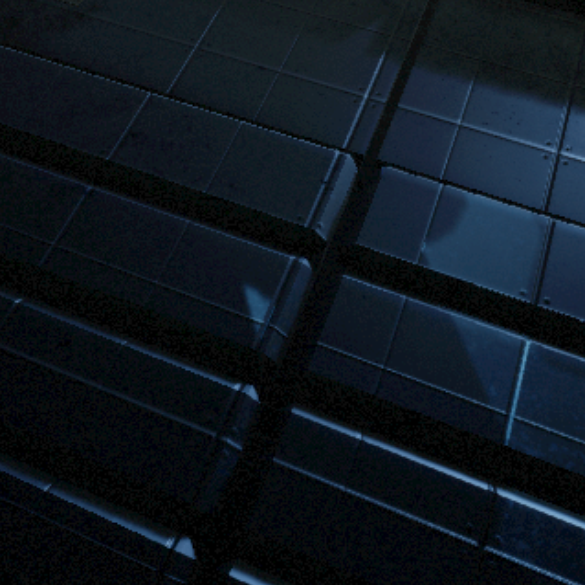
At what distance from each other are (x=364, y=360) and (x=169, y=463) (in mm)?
1283

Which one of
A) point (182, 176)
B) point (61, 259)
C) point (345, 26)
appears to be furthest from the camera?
point (345, 26)

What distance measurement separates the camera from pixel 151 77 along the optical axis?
4.76 metres

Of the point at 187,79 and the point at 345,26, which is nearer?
the point at 187,79

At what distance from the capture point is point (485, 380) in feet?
11.7

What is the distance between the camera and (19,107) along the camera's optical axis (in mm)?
4263

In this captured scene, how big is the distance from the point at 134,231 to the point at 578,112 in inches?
142

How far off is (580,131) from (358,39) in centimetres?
193

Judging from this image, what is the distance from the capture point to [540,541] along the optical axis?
3188 millimetres

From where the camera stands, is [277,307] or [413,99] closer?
[277,307]

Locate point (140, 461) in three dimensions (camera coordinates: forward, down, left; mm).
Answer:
(3199, 939, 856)

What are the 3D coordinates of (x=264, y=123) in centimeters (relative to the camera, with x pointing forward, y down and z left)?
(461, -132, 23)

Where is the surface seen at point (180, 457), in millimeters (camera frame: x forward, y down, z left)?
(3226, 921, 633)

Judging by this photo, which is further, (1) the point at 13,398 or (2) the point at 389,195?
(2) the point at 389,195

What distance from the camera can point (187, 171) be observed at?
4.10m

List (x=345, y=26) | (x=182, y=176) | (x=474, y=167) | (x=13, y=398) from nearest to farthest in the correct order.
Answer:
1. (x=13, y=398)
2. (x=182, y=176)
3. (x=474, y=167)
4. (x=345, y=26)

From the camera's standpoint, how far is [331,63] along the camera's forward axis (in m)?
4.95

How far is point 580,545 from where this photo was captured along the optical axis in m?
3.20

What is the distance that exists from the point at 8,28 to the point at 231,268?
10.5 ft

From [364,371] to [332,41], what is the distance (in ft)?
9.93

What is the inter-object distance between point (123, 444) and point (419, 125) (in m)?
3.25

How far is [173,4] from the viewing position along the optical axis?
5162mm

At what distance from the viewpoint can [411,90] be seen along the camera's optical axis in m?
4.86
